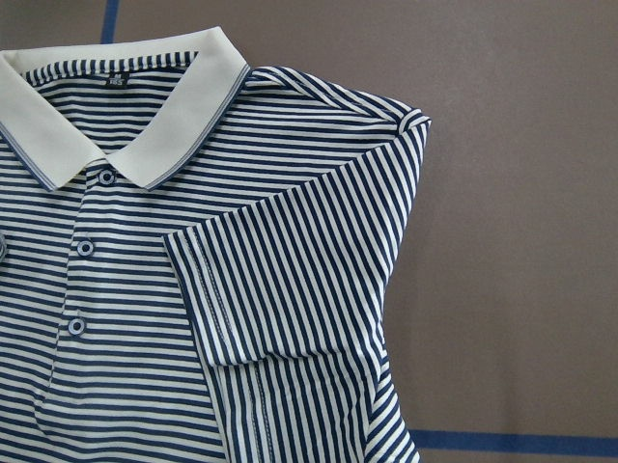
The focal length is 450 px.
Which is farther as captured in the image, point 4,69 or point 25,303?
point 4,69

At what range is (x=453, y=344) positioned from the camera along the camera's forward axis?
0.260 m

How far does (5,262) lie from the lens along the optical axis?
0.974 ft

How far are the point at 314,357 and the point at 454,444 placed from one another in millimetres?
91

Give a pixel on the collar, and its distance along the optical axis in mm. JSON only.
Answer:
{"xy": [145, 116], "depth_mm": 313}

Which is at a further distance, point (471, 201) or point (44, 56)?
point (44, 56)

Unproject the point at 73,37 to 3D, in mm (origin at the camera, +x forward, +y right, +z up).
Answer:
(339, -180, 147)

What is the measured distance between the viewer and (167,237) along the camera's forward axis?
0.925 ft

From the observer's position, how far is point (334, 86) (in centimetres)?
30.1

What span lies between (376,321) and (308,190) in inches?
3.64

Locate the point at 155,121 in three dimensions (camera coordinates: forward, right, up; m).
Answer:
(0.306, -0.106, 0.075)

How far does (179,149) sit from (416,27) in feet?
0.601

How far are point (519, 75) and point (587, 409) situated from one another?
0.677 feet

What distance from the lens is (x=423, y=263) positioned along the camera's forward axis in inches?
10.73

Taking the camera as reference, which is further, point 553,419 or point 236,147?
point 236,147

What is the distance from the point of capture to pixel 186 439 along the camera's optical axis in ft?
0.859

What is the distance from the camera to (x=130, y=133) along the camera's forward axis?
312 mm

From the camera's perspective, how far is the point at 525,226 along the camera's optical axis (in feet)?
0.887
